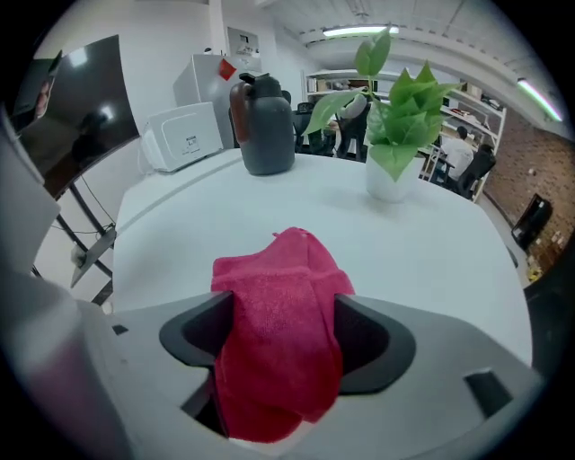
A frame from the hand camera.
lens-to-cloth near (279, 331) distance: 89mm
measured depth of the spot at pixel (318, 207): 199mm
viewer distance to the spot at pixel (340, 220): 174mm
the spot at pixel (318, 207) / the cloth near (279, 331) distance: 166mm
